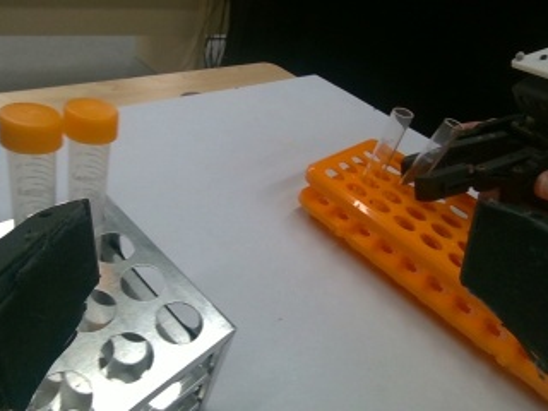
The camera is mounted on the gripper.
Input: depth of the spot at pixel (x=266, y=283)
(Unit: cm)
Output: It's roughly 26.9 cm from the lens.
Input: depth of the spot at pixel (x=213, y=312)
(Unit: cm)
Output: It's roughly 15.0 cm from the lens.
Input: depth of the spot at pixel (x=334, y=327)
(Unit: cm)
Output: It's roughly 25.7 cm from the lens.
Input: depth of the spot at pixel (x=69, y=52)
(Unit: cm)
Output: It's roughly 201.6 cm from the lens.
Input: depth of the spot at pixel (x=244, y=382)
(Unit: cm)
Output: It's roughly 20.8 cm from the lens.
Input: depth of the spot at pixel (x=327, y=41)
(Unit: cm)
Output: It's roughly 133.1 cm from the lens.
Input: depth from camera for the spot at pixel (x=33, y=182)
(Unit: cm)
Output: Approximately 12.9 cm.
Input: Estimate how far the spot at pixel (x=213, y=312) lies from the spot at pixel (x=69, y=52) in the physical scene. (Unit: cm)
Output: About 237.5 cm.
